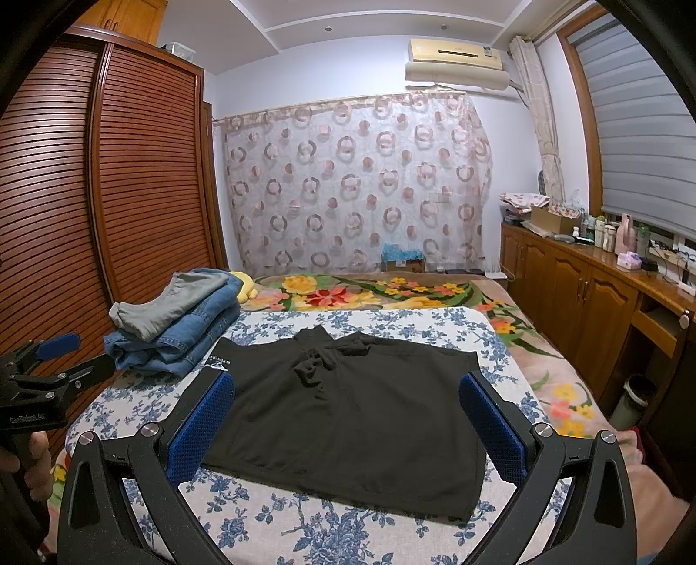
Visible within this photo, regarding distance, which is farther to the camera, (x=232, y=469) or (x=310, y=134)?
(x=310, y=134)

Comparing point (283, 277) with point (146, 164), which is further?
point (283, 277)

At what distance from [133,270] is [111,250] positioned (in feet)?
0.43

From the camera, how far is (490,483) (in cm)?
16.6

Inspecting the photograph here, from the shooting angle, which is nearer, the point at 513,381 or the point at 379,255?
the point at 513,381

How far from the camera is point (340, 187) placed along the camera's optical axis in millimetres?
2004

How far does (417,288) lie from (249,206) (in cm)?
162.1

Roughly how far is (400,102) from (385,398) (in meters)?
2.21

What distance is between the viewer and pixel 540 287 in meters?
1.41

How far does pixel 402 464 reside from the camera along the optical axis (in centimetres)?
20.2

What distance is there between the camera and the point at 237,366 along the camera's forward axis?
14.07 inches

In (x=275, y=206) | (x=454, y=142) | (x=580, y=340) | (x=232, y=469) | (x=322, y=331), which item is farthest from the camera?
(x=275, y=206)

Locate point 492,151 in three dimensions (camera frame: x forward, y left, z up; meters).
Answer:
(1.670, -1.163, 1.196)

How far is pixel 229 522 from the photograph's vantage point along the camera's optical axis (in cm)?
15.2

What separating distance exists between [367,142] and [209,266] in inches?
57.18

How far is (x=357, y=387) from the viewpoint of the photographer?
0.30 metres

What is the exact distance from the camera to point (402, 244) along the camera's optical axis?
207.6cm

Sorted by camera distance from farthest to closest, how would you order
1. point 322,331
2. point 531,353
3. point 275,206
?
point 275,206, point 531,353, point 322,331

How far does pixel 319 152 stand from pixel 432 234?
1077mm

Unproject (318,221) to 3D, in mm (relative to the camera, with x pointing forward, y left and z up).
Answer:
(2127, 183, 669)

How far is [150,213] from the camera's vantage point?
2.862ft

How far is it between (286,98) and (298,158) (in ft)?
1.90

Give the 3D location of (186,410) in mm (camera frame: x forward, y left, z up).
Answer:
(79, 52, -35)
